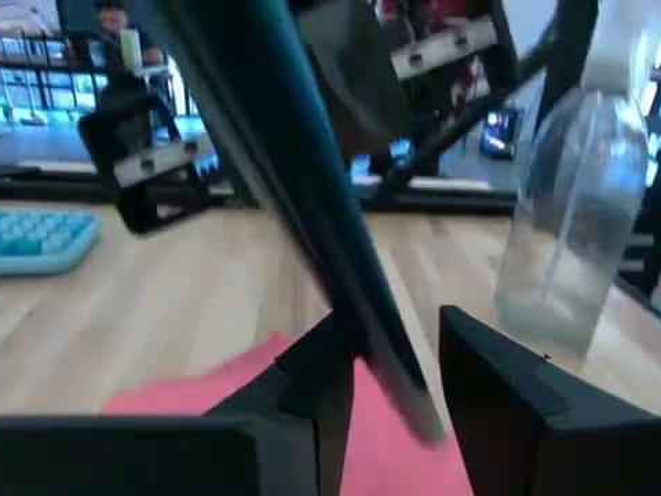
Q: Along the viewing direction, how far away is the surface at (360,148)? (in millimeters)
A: About 169 millimeters from the camera.
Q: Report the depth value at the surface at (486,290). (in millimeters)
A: It's 436 millimeters away.
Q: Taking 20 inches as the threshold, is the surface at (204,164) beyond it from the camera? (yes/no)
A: no
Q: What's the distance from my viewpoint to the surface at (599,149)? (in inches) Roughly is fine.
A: About 11 inches.
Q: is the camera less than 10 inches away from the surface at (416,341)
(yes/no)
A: no
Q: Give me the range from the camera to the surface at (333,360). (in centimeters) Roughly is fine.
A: Somewhere near 8 centimeters.
